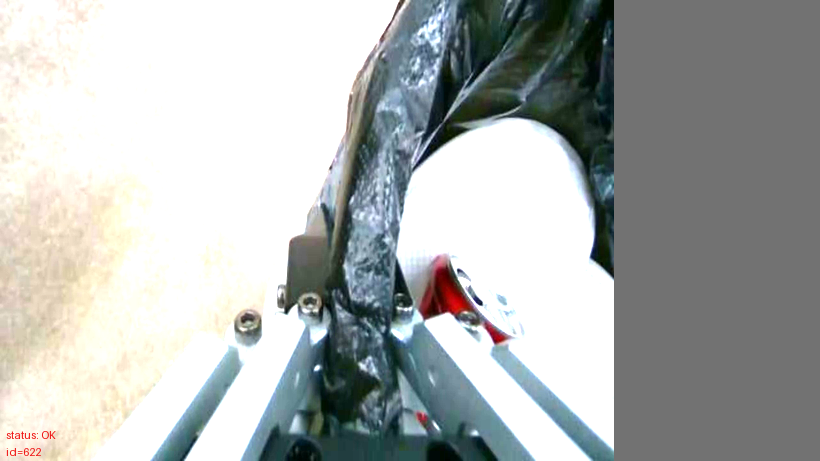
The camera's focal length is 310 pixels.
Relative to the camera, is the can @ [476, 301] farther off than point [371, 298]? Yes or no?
Yes
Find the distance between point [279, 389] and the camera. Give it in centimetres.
7.4 centimeters
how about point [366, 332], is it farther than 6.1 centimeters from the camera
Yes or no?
Yes
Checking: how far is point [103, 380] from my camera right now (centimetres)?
32.6 centimeters
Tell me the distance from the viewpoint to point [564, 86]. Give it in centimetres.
16.6 centimeters
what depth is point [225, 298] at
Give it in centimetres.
40.3 centimeters
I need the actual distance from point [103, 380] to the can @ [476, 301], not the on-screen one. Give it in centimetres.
35.4 centimeters
